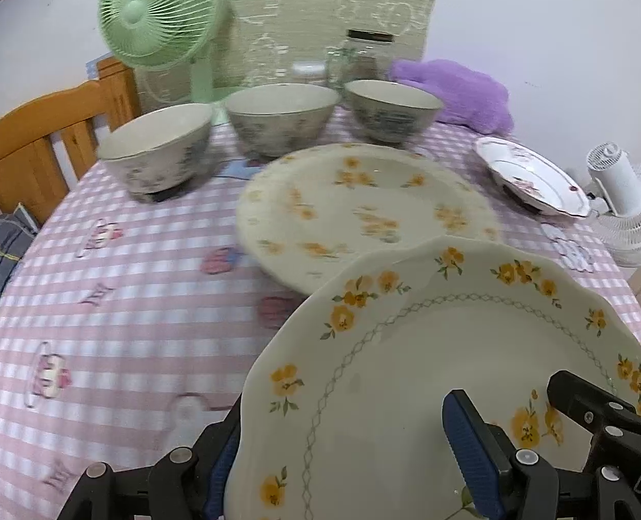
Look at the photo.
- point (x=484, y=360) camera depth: 12.3 cm.
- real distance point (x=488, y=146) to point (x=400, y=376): 37.6 cm.
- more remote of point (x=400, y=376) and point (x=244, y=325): Point (x=244, y=325).
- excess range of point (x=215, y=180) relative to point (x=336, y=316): 19.9 cm.
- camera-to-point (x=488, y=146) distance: 36.5 cm.
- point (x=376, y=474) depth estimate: 9.1 cm.
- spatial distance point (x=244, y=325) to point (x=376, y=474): 12.7 cm.
